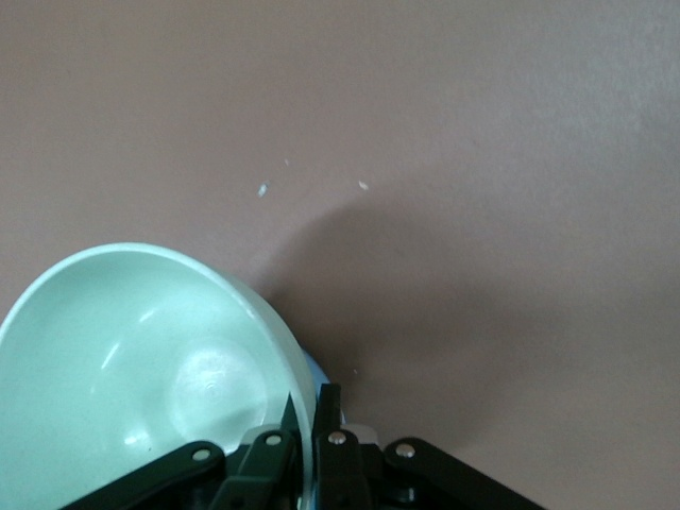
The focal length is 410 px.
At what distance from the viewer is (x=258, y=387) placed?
0.183m

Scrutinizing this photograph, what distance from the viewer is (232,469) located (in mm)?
110

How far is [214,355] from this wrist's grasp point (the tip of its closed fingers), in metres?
0.055

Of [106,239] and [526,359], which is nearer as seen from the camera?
[526,359]

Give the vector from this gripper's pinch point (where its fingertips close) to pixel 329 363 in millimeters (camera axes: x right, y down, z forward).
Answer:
(4, -3, 54)

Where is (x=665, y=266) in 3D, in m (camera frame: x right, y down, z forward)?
(0.134, 0.004, 0.169)

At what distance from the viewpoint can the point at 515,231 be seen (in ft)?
0.611

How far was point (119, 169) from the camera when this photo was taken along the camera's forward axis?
255 millimetres

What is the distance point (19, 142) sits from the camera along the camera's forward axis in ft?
0.922

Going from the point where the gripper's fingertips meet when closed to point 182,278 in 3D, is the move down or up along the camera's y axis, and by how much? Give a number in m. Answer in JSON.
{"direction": "up", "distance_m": 0.051}

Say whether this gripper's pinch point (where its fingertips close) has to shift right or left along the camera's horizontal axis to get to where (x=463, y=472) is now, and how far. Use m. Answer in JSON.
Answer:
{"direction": "right", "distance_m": 0.040}

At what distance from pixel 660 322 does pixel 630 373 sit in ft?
0.082

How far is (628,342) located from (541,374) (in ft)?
0.125

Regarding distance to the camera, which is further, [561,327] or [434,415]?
[434,415]

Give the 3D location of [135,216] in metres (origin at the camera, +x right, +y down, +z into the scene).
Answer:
(-0.128, -0.025, 0.253)

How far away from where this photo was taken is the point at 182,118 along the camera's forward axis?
0.780 ft

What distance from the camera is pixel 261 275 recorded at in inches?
9.03

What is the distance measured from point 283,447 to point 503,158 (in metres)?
0.151

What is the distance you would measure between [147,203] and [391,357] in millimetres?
172

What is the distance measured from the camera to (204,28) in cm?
22.9

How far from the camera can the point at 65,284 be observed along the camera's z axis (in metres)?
0.147

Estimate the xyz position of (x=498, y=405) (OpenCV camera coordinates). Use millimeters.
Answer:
(74, 71, 195)

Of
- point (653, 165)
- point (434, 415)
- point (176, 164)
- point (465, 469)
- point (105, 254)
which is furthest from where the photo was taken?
point (176, 164)

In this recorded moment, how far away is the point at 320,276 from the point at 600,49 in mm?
162

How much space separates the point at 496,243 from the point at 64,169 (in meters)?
0.273

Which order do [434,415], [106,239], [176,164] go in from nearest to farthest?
[434,415], [176,164], [106,239]
